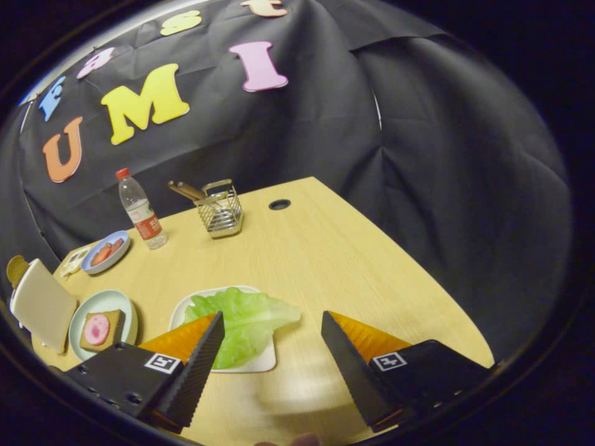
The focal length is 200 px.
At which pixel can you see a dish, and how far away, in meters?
(105, 253), 0.359 meters

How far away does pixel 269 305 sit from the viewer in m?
0.203

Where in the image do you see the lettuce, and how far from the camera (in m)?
(244,323), 0.185 m

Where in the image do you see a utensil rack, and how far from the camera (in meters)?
[220,213], 0.397 meters

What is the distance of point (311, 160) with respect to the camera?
2.522 ft

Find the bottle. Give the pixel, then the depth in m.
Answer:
(141, 210), 0.350 m

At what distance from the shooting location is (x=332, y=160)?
0.779m

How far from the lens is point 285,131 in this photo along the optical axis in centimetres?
68.1

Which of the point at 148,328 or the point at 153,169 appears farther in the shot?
the point at 153,169

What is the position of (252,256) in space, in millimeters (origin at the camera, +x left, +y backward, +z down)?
(77, -335, 67)

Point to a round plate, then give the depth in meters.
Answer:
(120, 303), 0.218 meters

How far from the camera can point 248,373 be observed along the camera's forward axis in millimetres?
144

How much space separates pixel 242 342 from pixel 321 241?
0.228m

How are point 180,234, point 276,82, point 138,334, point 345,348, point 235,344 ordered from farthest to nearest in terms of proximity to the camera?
point 276,82 > point 180,234 > point 138,334 > point 235,344 > point 345,348

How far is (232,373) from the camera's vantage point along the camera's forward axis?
14.1cm

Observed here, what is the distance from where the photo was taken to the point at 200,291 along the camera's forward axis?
25.3 cm

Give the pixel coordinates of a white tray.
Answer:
(262,362)

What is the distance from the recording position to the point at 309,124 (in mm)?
690

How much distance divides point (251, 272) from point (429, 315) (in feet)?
0.876

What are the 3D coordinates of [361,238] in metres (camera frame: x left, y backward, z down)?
(-0.109, -0.329, 0.029)

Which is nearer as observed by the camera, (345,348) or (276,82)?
(345,348)

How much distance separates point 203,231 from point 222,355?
0.360m

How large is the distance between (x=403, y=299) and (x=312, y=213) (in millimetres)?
287
